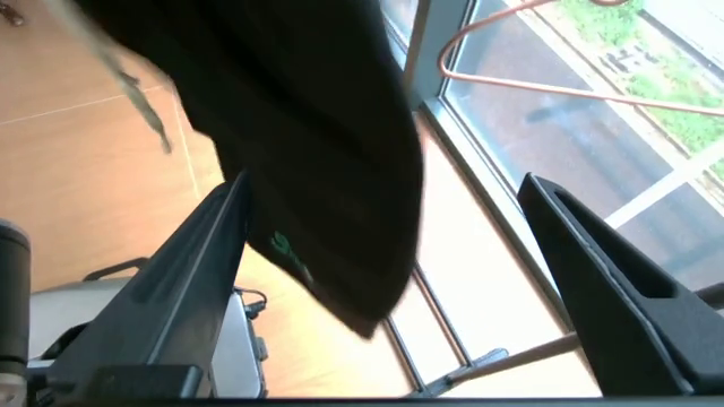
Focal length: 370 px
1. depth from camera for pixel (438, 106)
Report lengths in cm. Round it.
approx. 157 centimeters
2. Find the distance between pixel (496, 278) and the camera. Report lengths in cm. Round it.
approx. 123 centimeters
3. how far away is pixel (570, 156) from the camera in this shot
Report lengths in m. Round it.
approx. 1.16 meters
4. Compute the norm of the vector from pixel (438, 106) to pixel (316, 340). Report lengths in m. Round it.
approx. 1.06 meters
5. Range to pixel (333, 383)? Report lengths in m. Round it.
approx. 1.04 meters
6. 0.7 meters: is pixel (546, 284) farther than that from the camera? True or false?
true
